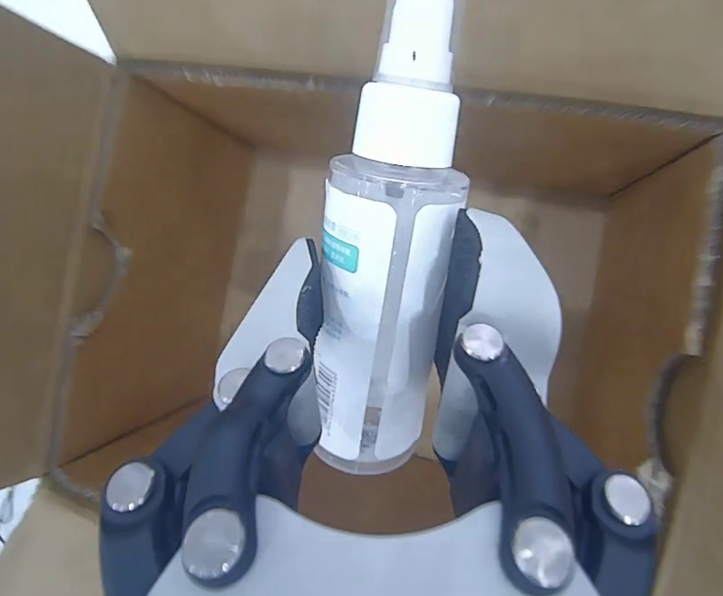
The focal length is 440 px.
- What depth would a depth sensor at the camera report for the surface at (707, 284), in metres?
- 0.166 meters
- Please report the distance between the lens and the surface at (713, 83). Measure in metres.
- 0.146 meters
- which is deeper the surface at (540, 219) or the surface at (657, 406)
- The surface at (540, 219)
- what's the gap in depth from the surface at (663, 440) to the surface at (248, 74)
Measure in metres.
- 0.028 meters
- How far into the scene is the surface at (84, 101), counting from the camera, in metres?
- 0.221 meters
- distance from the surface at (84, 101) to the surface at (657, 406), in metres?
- 0.320 meters
